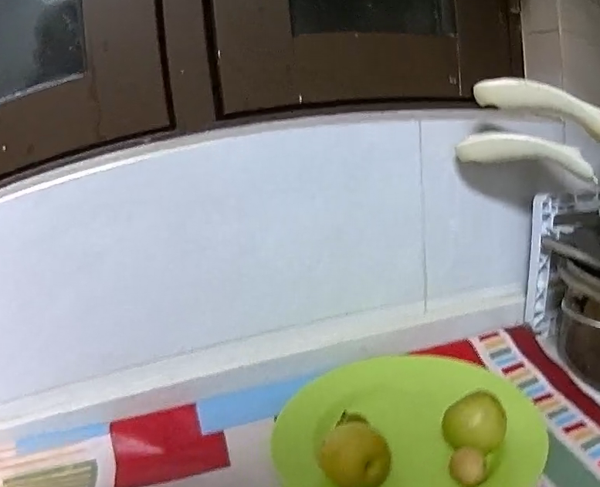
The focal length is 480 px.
How much is the distance from pixel <469, 46> to pixel <117, 189>, in centimeters? 40.2 centimetres
closest to cam between pixel <469, 46> and pixel <320, 160>? Pixel <320, 160>
If I'm looking through this camera, how far away is pixel <117, 189>, in centimeters? 38.2 centimetres
i need the depth for pixel <243, 104>
Give it in centimeters. 45.6 centimetres
Tell me how far into the scene pixel <370, 15> sits, measured from the camera. Give it in centimeters. 46.8 centimetres
Please give distance of pixel <243, 104> from pixel <394, 302>. Give it in centimeters. 25.0 centimetres
